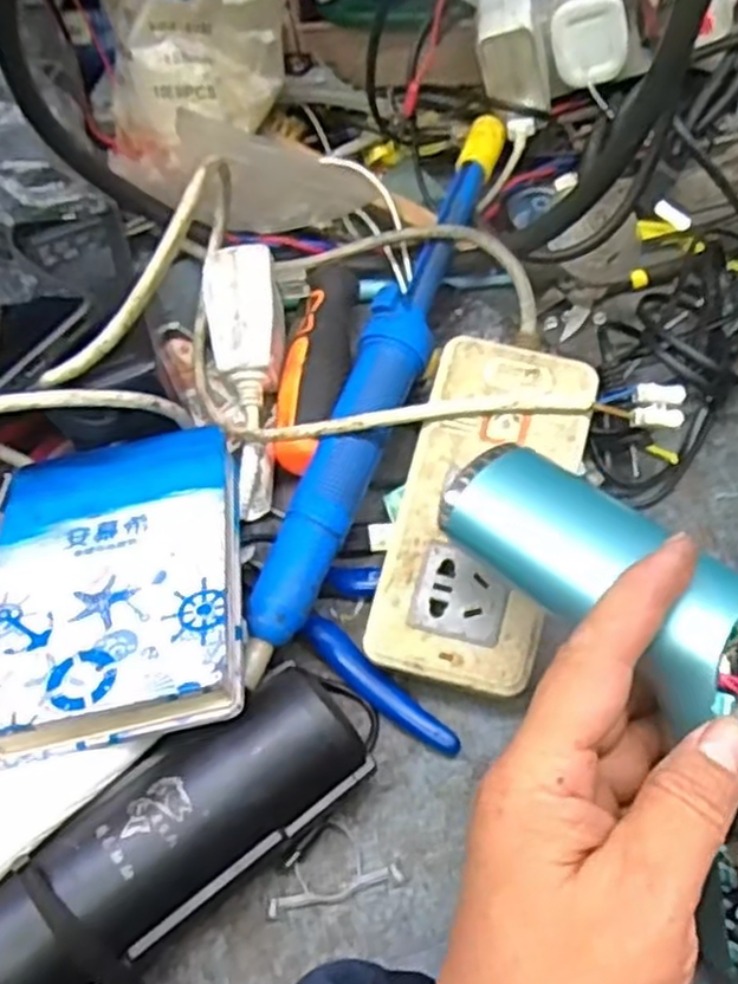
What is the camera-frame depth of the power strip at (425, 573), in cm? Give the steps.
Edge pixels: (524, 347), (441, 684)
Real size parallel to the image plane ≈ 14.4 cm
Size in pixels = √((524 - 441)² + (684 - 347)²) = 347 px
Focal length ≈ 860 px
Distance = focal length × real size / size in pixels = 860 × 14.4 / 347 = 35.7 cm
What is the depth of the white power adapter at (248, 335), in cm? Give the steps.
Edge pixels: (226, 247), (257, 427)
Real size parallel to the image plane ≈ 8.8 cm
Size in pixels = √((257 - 226)² + (427 - 247)²) = 183 px
Distance = focal length × real size / size in pixels = 860 × 8.8 / 183 = 41.4 cm
